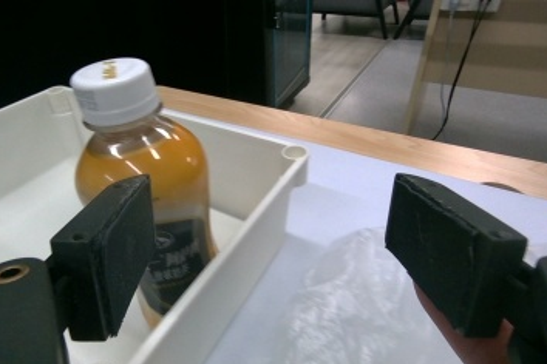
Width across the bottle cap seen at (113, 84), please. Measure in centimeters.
Just about 2.9 cm.
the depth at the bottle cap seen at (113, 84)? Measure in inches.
The depth is 4.8 in.
